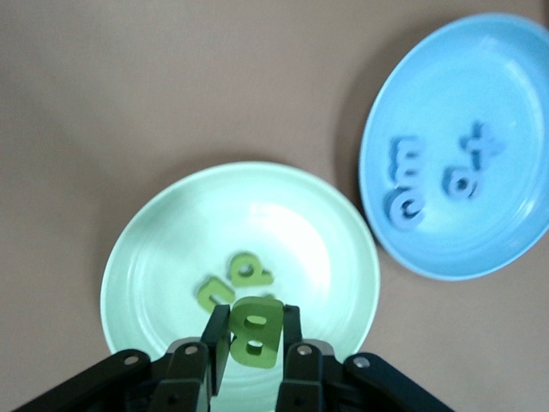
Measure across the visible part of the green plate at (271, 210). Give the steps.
Real size ≈ 18.5 cm
Opposite edges: (108, 260), (377, 260)
Size in pixels = 377 - 108 = 269 px
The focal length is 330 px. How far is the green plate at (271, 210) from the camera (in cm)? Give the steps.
Distance from the camera = focal length × real size / size in pixels = 330 × 18.5 / 269 = 22.7 cm
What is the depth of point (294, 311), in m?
0.156
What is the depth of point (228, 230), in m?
0.242
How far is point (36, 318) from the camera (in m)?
0.232
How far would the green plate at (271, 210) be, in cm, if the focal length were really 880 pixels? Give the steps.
Distance from the camera = focal length × real size / size in pixels = 880 × 18.5 / 269 = 60.5 cm
